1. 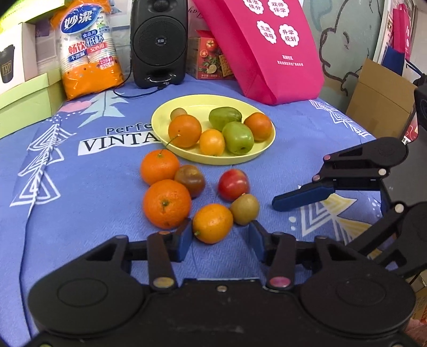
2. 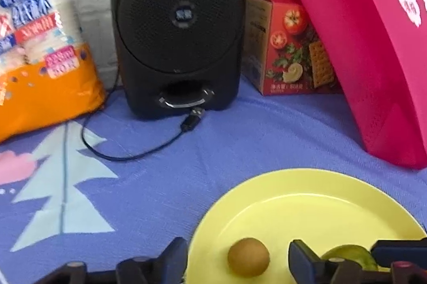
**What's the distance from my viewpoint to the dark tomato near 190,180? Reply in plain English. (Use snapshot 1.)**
The depth of the dark tomato near 190,180 is 7.2in.

